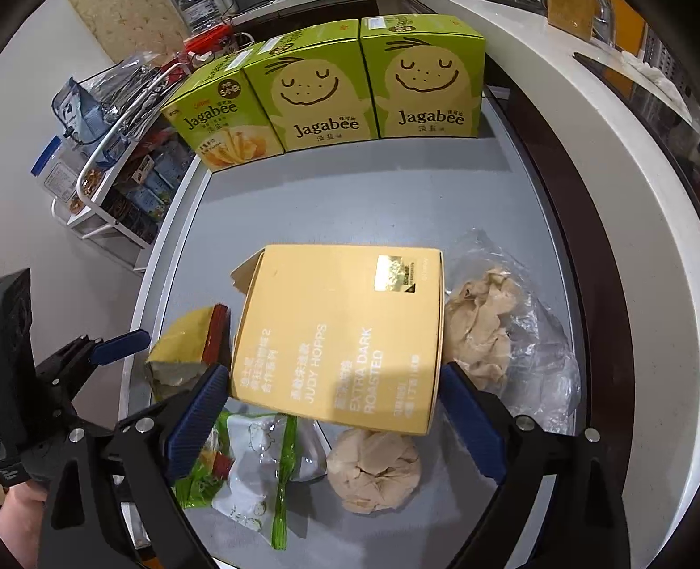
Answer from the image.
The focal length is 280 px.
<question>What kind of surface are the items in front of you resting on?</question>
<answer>A smooth grey tabletop</answer>
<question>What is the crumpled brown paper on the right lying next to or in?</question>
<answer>A clear plastic bag</answer>
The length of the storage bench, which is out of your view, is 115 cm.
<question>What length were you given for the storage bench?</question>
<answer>115 cm</answer>
<question>Work out how far the grey desk seen at x=349, y=208 is from the camera's viewpoint. Answer in a sentence.</question>
<answer>I'd say 22.3 centimetres.</answer>
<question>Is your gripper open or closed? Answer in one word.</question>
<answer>Open</answer>
